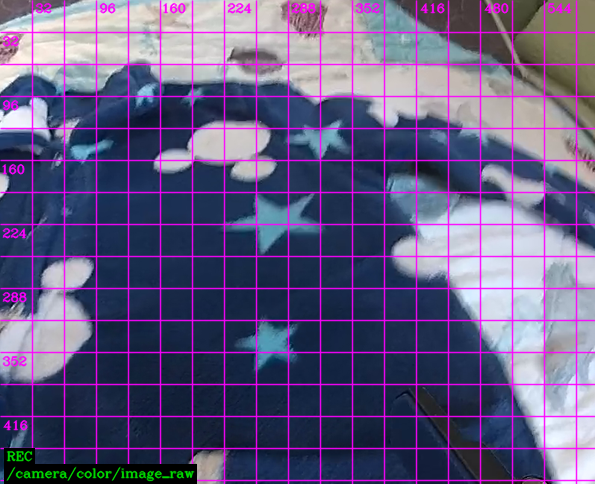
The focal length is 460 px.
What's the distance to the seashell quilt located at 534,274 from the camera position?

About 284 millimeters

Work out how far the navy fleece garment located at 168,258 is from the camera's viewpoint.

About 242 millimeters

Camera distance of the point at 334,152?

About 330 millimeters

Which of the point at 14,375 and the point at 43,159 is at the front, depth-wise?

The point at 14,375

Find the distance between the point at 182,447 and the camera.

About 156 millimeters

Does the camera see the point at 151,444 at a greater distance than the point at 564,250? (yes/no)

No

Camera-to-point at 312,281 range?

About 227 millimeters

